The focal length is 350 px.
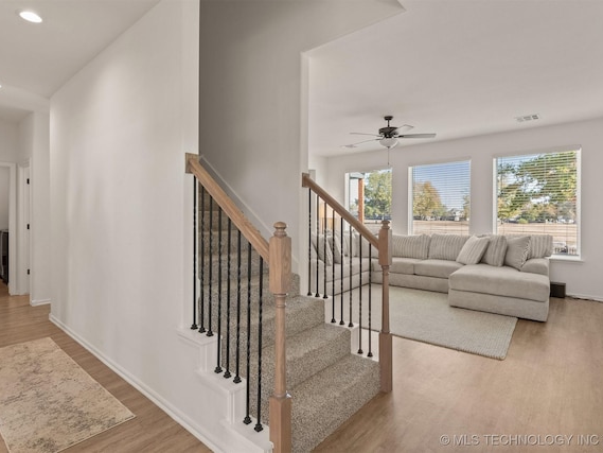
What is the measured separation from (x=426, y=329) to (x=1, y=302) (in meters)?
5.58

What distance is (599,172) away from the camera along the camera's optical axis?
16.8 feet

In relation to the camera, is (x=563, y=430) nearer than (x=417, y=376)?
Yes

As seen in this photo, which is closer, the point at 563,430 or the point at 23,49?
the point at 563,430

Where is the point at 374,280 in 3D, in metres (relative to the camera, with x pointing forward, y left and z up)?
(6.32, -1.31, -0.97)

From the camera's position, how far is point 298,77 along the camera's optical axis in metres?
2.88

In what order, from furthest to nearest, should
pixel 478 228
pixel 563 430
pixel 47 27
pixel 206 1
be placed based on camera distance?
pixel 478 228 → pixel 206 1 → pixel 47 27 → pixel 563 430

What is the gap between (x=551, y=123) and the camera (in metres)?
5.38

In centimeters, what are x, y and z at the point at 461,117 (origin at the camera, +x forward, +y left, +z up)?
(508, -229, 156)

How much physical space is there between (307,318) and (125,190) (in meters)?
1.65

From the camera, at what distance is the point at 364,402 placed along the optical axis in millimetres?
2317

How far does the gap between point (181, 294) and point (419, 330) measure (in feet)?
8.84

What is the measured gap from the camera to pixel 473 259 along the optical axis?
18.0 ft

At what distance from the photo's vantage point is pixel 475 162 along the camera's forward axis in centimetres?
629

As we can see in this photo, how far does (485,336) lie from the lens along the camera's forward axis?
362 cm

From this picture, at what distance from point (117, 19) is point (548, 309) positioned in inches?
210

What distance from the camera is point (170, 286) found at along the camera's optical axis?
2.19 m

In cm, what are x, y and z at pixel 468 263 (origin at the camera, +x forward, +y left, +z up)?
(552, -260, -58)

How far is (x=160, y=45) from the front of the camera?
89.3 inches

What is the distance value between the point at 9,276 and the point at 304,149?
542 centimetres

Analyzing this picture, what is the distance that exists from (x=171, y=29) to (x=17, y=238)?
191 inches

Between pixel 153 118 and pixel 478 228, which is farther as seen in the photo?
pixel 478 228

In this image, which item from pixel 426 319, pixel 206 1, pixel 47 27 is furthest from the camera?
pixel 426 319
